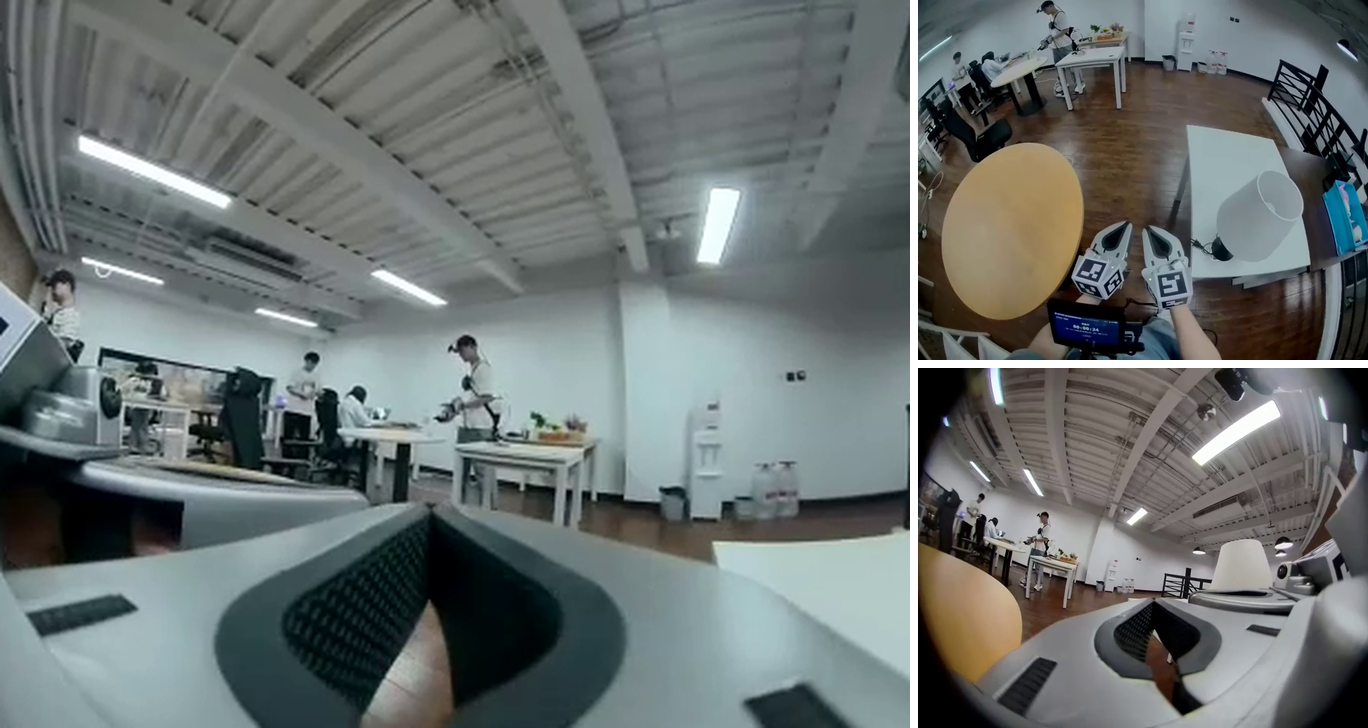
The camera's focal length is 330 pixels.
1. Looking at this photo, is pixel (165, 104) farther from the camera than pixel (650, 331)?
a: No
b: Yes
a
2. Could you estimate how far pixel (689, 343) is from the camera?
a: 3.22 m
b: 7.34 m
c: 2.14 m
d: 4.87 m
a
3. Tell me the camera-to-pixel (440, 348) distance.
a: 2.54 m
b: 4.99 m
b
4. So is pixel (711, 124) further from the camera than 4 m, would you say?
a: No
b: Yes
a
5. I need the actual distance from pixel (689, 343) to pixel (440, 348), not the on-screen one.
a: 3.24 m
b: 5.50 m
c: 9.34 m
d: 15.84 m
a
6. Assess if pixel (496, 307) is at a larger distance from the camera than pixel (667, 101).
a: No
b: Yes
b
